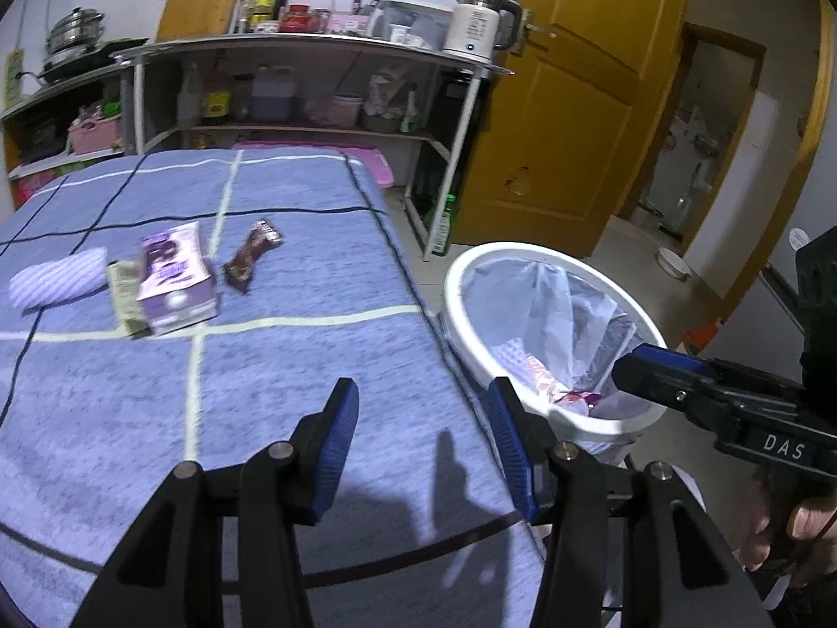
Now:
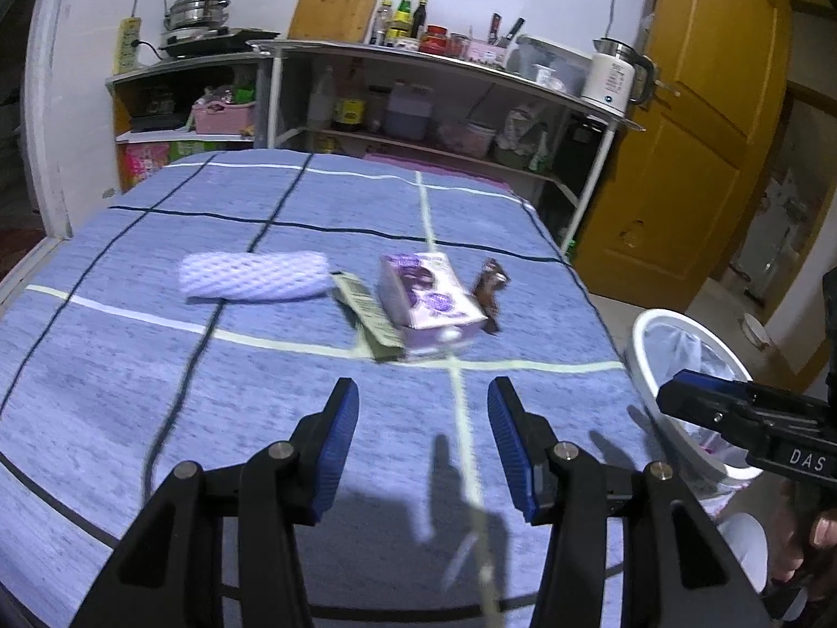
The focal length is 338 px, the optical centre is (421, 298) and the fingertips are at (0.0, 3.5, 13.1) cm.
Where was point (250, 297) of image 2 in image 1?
[56, 299]
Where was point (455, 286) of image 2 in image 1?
[194, 251]
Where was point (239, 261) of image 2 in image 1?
[45, 270]
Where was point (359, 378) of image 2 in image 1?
[117, 355]
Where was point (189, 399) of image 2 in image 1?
[14, 394]
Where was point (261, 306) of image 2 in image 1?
[65, 306]
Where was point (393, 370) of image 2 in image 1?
[144, 344]
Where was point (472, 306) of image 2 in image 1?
[201, 268]
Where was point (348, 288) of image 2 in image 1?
[117, 274]
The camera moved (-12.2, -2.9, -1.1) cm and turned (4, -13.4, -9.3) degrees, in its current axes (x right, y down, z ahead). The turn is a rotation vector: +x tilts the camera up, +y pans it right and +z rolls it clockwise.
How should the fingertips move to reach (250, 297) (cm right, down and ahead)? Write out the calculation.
In image 1: (56, 299)
Lens distortion: too large to triangulate
Estimated depth ≈ 21.7 cm
Right of the camera ≈ -12.1 cm
Down from the camera ≈ -0.1 cm
From the fingertips = (right, down, depth) - fingertips = (-12.1, -0.1, 21.7) - (0.0, 3.5, 13.1) = (-12.1, -3.6, 8.6) cm
Between the fingers? no
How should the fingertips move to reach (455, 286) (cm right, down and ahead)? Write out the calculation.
In image 1: (194, 251)
Lens distortion: too large to triangulate
Estimated depth ≈ 23.2 cm
Right of the camera = (x - centre x) · depth / focal length = (455 - 421) · 23.2 / 338 = 2.3 cm
Down from the camera = (y - centre y) · depth / focal length = (286 - 298) · 23.2 / 338 = -0.8 cm
From the fingertips = (right, down, depth) - fingertips = (2.3, -0.8, 23.2) - (0.0, 3.5, 13.1) = (2.3, -4.3, 10.1) cm
Between the fingers? no
